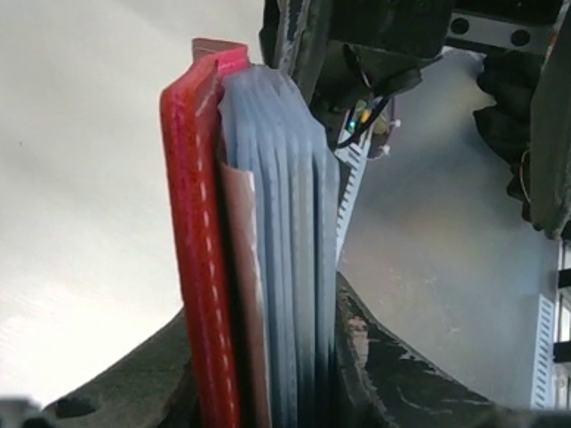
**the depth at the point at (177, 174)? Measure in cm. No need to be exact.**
8 cm

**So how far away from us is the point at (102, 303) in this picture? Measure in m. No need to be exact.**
0.47 m

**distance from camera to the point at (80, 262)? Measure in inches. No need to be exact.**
19 in

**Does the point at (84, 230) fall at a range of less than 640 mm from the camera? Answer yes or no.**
Yes

